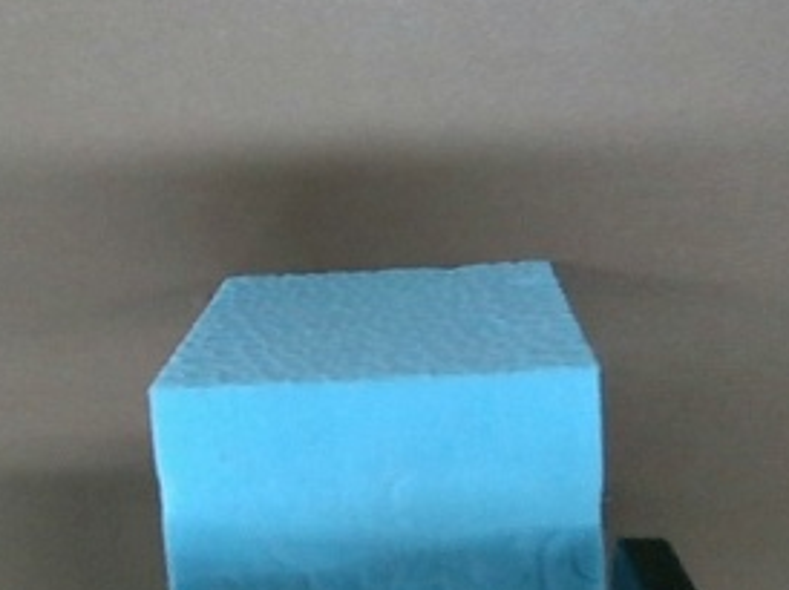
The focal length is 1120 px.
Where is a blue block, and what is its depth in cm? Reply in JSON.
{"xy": [384, 438], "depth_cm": 13.5}
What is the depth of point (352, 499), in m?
0.136
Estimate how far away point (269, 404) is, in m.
0.136
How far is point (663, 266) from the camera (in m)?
0.190
